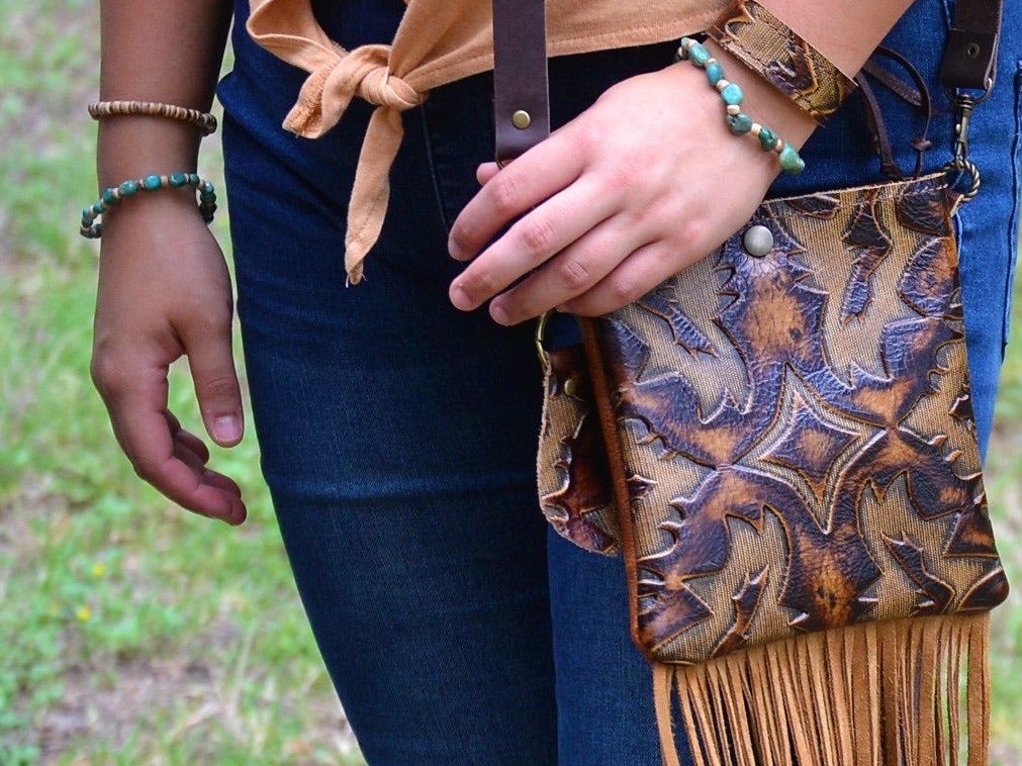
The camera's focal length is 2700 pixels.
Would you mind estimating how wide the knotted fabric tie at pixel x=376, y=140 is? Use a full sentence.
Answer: To grasp the knotted fabric tie at pixel x=376, y=140, the gripper must open about 2.0 in.
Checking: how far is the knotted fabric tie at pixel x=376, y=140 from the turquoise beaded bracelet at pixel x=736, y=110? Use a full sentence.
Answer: The estimated distance from the turquoise beaded bracelet at pixel x=736, y=110 to the knotted fabric tie at pixel x=376, y=140 is 7.4 in.
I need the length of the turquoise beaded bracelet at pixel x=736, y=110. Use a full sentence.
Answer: Along its longest axis, the turquoise beaded bracelet at pixel x=736, y=110 measures 3.1 in.
